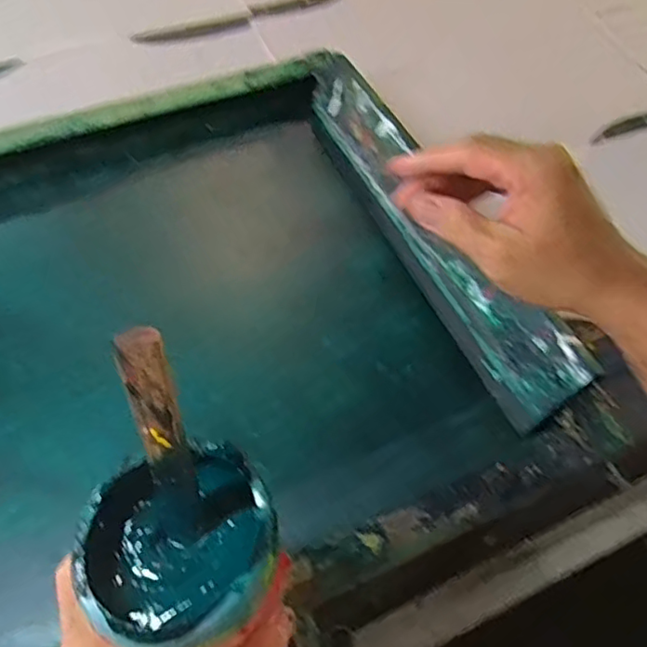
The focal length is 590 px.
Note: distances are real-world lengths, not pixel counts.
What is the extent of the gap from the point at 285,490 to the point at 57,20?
86.1 cm

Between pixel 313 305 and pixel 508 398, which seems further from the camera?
pixel 313 305

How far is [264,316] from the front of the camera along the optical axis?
2.217ft

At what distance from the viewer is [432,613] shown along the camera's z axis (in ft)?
1.692

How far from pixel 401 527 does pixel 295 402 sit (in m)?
0.172

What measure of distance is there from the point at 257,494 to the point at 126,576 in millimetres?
72

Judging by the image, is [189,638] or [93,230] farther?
[93,230]

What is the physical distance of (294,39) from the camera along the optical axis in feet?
3.265

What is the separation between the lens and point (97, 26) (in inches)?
37.91

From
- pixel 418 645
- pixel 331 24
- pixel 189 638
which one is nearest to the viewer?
pixel 189 638

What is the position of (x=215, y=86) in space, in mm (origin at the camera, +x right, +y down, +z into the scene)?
(-152, -332, 833)

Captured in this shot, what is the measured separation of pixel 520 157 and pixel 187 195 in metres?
0.523

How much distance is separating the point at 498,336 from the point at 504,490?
0.510ft

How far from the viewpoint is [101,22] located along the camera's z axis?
965mm

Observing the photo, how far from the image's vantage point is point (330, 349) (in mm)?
648

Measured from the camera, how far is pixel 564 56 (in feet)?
3.423

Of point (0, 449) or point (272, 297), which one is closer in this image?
point (0, 449)

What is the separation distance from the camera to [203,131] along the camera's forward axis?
0.831 m

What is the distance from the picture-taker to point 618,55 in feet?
3.172

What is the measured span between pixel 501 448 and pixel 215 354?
1.015 feet

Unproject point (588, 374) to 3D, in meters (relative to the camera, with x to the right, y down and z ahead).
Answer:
(0.230, 0.044, 0.513)

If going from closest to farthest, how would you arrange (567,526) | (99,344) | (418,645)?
1. (418,645)
2. (567,526)
3. (99,344)

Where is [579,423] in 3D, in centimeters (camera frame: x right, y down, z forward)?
(23.8, 9.3, 55.2)
